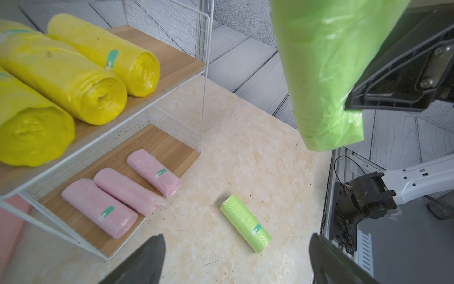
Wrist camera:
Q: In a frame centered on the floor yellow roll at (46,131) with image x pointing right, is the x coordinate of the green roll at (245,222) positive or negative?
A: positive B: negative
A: A: positive
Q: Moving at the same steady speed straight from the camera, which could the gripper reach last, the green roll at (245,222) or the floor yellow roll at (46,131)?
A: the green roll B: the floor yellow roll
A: A: the green roll
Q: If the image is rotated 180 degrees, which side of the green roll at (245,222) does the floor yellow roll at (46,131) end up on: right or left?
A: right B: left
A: A: right
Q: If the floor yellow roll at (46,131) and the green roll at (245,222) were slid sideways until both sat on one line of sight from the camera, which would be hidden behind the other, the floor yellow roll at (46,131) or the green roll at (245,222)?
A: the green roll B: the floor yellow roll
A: A: the green roll
